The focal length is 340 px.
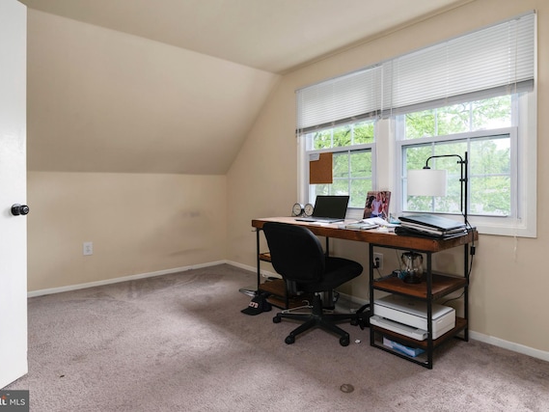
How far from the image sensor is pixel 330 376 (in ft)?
6.12

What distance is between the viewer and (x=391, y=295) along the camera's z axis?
2.38m

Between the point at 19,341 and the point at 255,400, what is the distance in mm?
1270

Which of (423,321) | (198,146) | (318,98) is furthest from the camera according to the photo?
(198,146)

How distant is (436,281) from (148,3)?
259 centimetres

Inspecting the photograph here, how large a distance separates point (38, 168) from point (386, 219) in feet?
10.6

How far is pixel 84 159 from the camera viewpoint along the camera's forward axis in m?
3.46

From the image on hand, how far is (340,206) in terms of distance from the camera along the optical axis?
304 cm

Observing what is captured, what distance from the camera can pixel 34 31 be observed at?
2.39 metres

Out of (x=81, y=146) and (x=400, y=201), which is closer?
(x=400, y=201)

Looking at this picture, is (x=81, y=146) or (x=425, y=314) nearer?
(x=425, y=314)

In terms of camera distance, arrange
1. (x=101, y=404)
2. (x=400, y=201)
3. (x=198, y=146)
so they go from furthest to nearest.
(x=198, y=146), (x=400, y=201), (x=101, y=404)

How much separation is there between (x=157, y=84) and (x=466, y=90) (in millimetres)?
2530

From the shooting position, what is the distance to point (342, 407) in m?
1.60

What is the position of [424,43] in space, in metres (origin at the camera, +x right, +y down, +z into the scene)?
(1.09, -1.18, 2.51)

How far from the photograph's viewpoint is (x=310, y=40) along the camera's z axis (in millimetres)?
2827

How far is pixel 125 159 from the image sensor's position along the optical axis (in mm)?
3700

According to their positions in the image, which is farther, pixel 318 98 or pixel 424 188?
pixel 318 98

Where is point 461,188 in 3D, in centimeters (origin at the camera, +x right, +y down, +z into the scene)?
(124, -12, 229)

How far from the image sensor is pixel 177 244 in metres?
4.26

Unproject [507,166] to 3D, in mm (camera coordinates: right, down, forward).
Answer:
(1487, -252, 2203)

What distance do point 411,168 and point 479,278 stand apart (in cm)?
91

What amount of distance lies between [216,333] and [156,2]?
2256 millimetres
